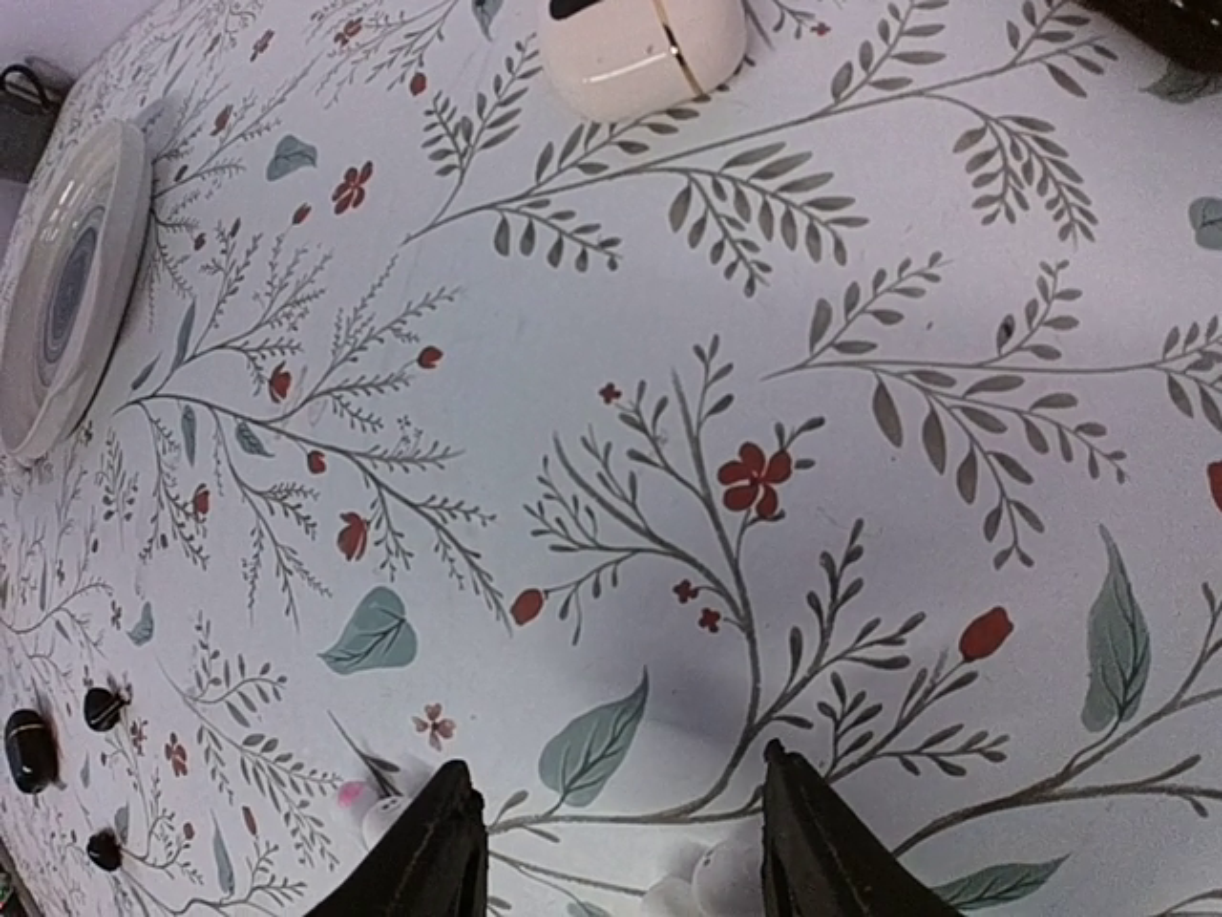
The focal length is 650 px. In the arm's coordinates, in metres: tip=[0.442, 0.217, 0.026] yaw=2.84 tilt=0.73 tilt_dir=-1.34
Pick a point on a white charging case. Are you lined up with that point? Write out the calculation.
White charging case: pixel (621, 58)
Going straight down, the gripper lands at: (663, 757)
Error right in the image ≈ 0.005 m, ignoring height (the point only appears left of the landing spot because of the viewpoint)
Error up in the image ≈ 0.130 m
Image right, in the arm's axes = (cos(yaw), sin(yaw)) = (cos(2.84), sin(2.84)) = (-0.955, 0.297)
Image up, in the arm's axes = (-sin(yaw), cos(yaw)) = (-0.297, -0.955)
Move = error right · image right + error up · image up = 0.005 · (-0.955, 0.297) + 0.130 · (-0.297, -0.955) = (-0.043, -0.123) m
Goal = tip + move = (0.442, 0.217) + (-0.043, -0.123) = (0.399, 0.094) m
Length of the move = √((-0.043)² + (-0.123)²) = 0.130 m
Lined up (within 0.02 m)? 0.130 ≥ 0.02, so no
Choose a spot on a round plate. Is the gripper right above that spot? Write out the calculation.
Round plate: pixel (79, 272)
Going straight down, the gripper lands at: (663, 757)
Error right in the image ≈ -0.309 m
Error up in the image ≈ 0.179 m
Image right, in the arm's axes = (cos(yaw), sin(yaw)) = (cos(2.84), sin(2.84)) = (-0.955, 0.297)
Image up, in the arm's axes = (-sin(yaw), cos(yaw)) = (-0.297, -0.955)
Move = error right · image right + error up · image up = -0.309 · (-0.955, 0.297) + 0.179 · (-0.297, -0.955) = (0.242, -0.263) m
Goal = tip + move = (0.442, 0.217) + (0.242, -0.263) = (0.684, -0.046) m
Length of the move = √(0.242² + (-0.263)²) = 0.357 m
Lined up (within 0.02 m)? 0.357 ≥ 0.02, so no
